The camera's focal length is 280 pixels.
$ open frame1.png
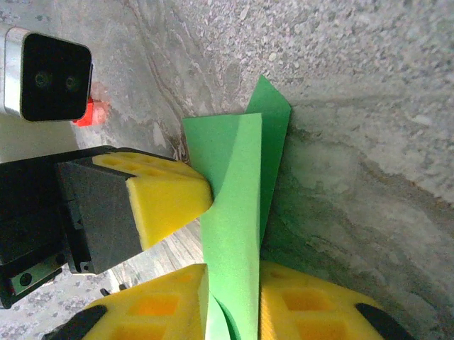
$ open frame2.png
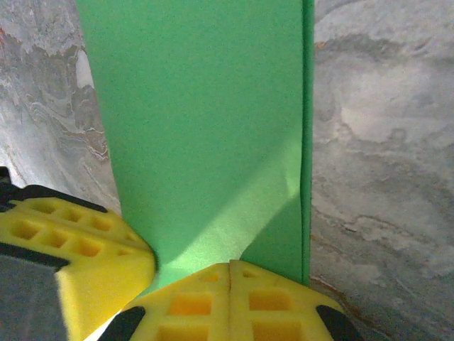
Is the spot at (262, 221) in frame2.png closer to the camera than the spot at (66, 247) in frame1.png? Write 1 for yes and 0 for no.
1

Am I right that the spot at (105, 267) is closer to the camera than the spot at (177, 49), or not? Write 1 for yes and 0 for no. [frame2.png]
0

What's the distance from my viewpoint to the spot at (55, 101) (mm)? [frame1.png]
148

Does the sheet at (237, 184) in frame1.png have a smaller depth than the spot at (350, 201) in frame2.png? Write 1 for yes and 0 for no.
0

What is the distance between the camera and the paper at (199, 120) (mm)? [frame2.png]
87

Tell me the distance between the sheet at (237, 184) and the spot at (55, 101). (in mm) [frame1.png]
111

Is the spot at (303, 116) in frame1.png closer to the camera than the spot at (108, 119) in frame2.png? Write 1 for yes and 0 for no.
1

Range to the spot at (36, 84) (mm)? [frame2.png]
178

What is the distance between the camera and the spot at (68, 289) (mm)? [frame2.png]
97

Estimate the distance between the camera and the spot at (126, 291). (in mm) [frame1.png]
72

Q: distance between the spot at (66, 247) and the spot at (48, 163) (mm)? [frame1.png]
46

